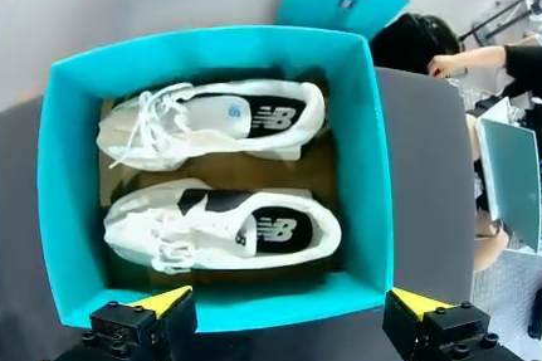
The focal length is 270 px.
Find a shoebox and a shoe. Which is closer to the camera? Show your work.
Shoebox: at (352, 282), depth ≈ 31.8 cm
Shoe: at (174, 227), depth ≈ 25.7 cm
Depths: 25.7 < 31.8
Closer: shoe
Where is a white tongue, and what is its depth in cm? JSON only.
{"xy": [224, 113], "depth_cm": 28.0}
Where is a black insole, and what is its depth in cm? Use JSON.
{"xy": [286, 232], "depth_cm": 32.2}
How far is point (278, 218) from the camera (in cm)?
32.1
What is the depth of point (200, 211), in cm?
26.5
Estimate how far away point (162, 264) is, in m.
0.256
